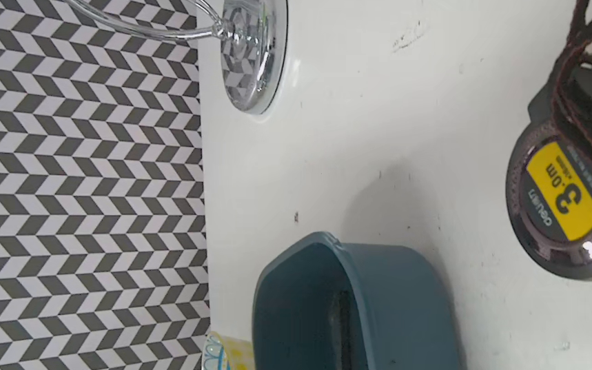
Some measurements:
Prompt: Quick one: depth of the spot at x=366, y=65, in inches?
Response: roughly 12.5 in

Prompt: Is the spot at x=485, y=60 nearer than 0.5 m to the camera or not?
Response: yes

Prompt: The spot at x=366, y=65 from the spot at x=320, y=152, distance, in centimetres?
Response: roughly 8.4 cm

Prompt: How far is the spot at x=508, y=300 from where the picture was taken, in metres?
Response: roughly 0.199 m

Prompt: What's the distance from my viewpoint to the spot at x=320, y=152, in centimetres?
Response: roughly 37.8 cm

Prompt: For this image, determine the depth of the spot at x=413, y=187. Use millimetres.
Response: roughly 267 mm

